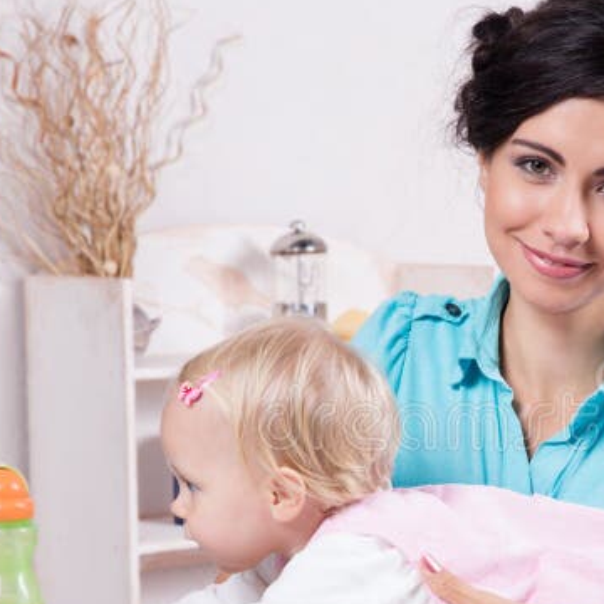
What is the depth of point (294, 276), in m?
3.66
